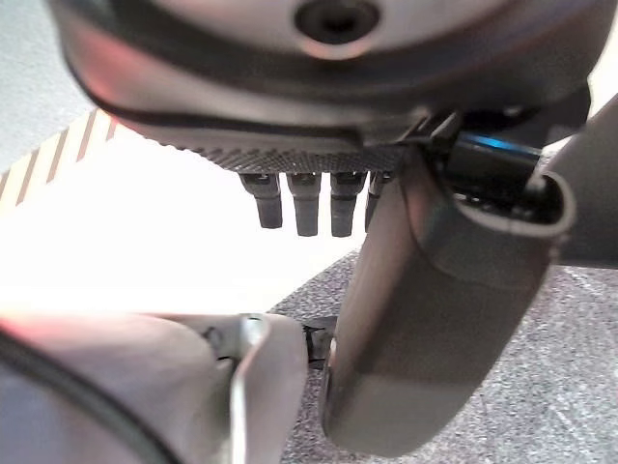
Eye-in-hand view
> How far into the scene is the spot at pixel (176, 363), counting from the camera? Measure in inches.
It's about 2.7in away.
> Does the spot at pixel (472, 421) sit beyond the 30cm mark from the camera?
Yes
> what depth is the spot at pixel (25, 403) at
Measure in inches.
2.4in, roughly.
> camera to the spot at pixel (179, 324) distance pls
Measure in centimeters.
That's 8.1cm.
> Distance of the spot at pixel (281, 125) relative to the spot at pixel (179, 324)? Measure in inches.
Somewhere around 2.4in.
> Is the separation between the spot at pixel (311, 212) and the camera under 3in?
No
